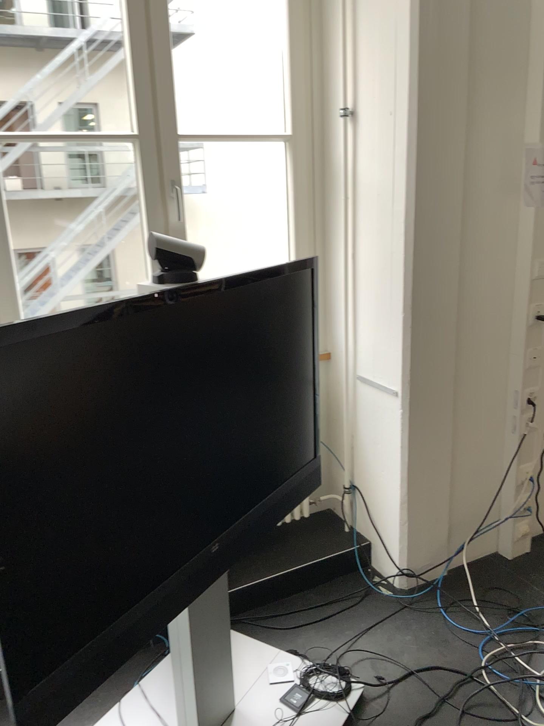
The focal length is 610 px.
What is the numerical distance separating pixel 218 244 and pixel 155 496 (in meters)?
1.83

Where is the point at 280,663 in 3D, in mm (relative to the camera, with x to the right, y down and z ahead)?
(33, 1065, 2092)

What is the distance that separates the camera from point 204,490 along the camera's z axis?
64.5 inches

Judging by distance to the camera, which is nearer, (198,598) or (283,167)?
(198,598)

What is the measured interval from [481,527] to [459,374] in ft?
2.34

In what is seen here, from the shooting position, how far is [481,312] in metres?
2.40

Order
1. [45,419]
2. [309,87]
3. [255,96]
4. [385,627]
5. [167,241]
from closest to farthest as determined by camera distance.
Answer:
[45,419]
[167,241]
[385,627]
[309,87]
[255,96]

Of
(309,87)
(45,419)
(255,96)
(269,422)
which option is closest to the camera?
(45,419)

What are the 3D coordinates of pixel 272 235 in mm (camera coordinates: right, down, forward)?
(6, -608, 3080)

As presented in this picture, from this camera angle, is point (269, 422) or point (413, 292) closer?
point (269, 422)

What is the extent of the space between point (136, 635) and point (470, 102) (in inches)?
78.7

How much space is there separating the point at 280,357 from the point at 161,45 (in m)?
1.19

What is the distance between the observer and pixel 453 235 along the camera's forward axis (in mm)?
2211

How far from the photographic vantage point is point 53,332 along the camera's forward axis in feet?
3.82

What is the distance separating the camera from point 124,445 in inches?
53.2

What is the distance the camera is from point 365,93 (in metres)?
2.22

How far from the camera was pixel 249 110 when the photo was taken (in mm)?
2854

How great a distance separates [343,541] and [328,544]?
7cm

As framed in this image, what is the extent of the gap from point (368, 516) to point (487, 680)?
0.81m

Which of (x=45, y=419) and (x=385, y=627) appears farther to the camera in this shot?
(x=385, y=627)

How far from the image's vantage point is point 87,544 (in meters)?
1.29

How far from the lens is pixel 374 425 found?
8.28ft

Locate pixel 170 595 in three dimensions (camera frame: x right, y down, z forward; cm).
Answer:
(-25, 61, 153)
